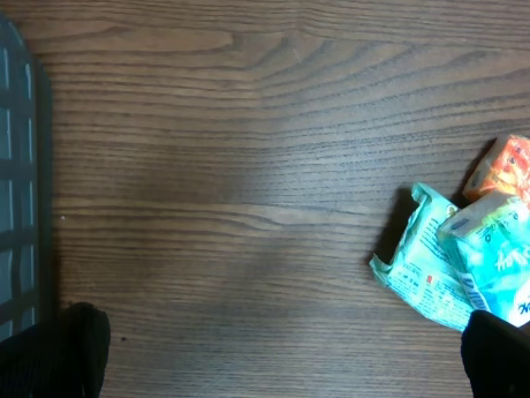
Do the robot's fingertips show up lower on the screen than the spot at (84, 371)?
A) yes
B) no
B)
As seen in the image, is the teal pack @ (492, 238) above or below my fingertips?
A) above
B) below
A)
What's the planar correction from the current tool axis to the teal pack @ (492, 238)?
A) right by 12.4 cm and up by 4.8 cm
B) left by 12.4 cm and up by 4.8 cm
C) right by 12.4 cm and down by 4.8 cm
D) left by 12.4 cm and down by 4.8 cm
C)
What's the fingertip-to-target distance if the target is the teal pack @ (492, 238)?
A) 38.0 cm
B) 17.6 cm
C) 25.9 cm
B)
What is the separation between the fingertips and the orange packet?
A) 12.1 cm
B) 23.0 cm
B)
